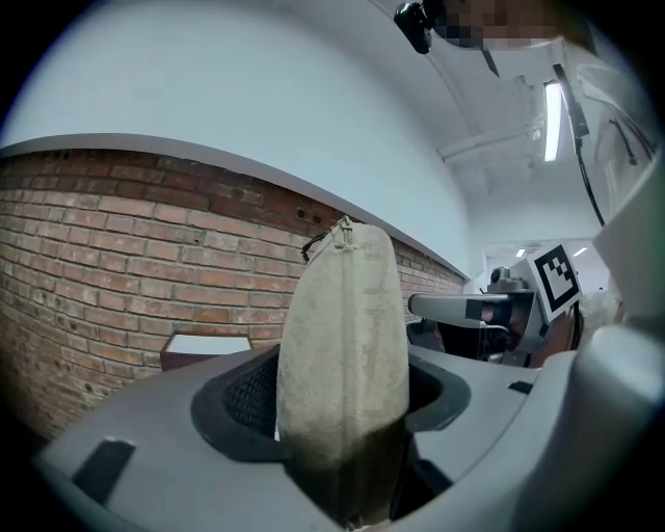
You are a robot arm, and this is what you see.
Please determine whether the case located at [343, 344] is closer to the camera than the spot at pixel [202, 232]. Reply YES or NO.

YES.

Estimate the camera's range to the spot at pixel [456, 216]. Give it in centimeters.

161.3 cm.

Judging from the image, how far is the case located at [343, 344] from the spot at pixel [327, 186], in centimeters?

55.0 cm.

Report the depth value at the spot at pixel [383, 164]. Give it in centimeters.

71.3 cm.

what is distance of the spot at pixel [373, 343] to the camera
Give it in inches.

2.8 in.

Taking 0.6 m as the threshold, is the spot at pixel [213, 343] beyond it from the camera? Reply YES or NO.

NO.

